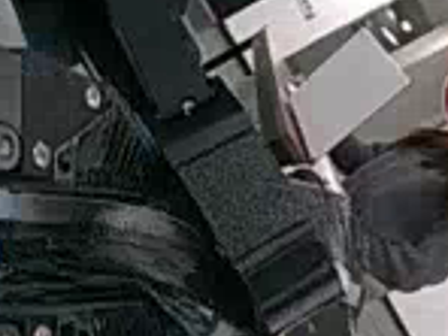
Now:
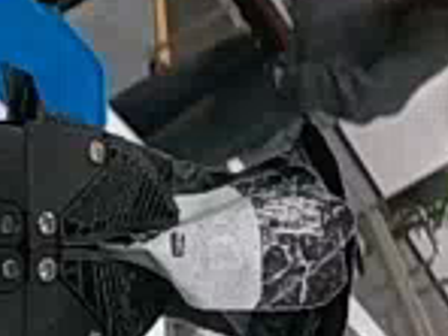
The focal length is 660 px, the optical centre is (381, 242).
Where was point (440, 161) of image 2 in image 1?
out of view
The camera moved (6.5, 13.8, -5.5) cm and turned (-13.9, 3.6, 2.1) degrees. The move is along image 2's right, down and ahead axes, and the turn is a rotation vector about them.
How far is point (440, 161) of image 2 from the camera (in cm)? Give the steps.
Match in image 1: out of view, so can't triangulate
Depth by eye ≈ 705.7 cm
